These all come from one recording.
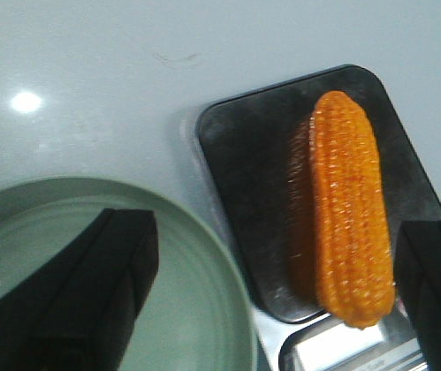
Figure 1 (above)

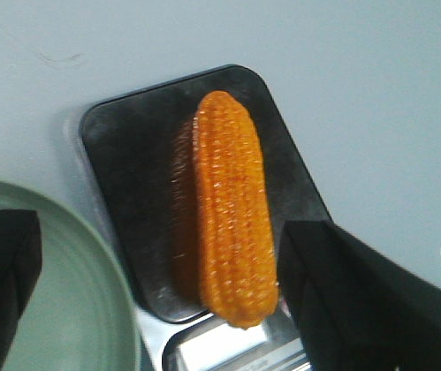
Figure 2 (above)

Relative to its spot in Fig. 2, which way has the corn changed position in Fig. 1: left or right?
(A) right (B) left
A

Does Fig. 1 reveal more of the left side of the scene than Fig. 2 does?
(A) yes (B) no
A

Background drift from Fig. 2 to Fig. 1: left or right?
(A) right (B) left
A

